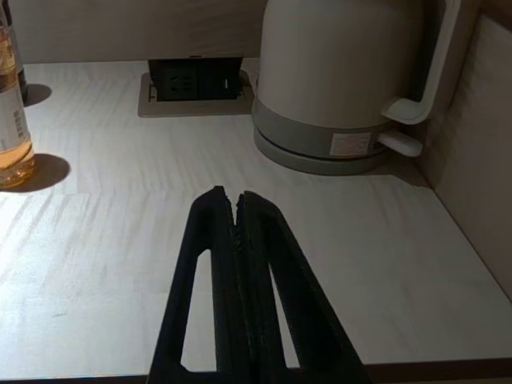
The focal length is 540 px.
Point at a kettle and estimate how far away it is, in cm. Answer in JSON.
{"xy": [335, 108], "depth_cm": 45.8}
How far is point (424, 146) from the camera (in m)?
0.474
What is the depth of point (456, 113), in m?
0.428
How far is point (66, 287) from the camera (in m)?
0.385
